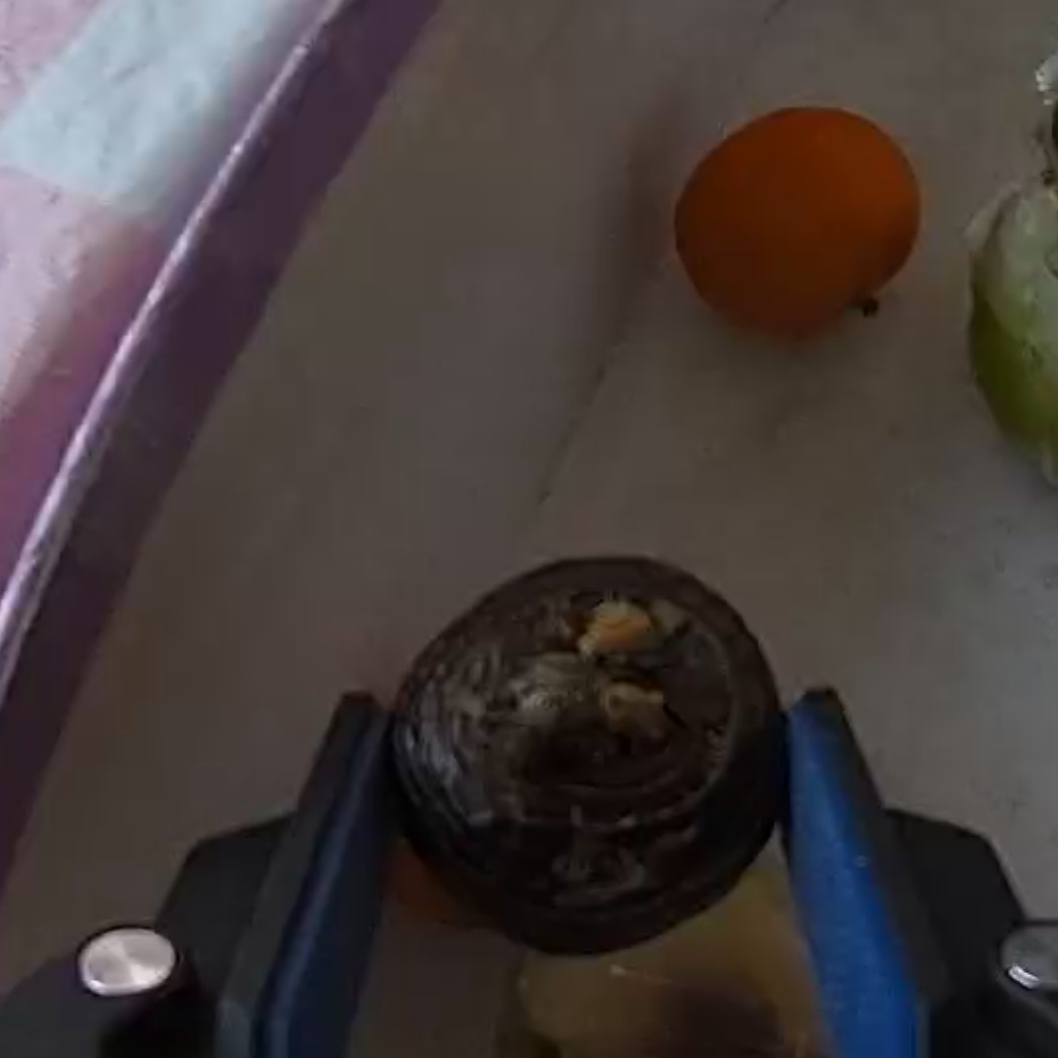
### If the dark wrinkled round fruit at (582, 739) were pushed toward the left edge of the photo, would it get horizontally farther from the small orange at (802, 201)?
Yes.

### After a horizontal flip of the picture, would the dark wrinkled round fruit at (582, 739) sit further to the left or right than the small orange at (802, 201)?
Right.

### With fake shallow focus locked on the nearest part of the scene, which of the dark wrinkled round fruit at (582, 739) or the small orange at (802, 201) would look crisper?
The dark wrinkled round fruit.

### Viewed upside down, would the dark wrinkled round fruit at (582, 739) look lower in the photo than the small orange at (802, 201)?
No.

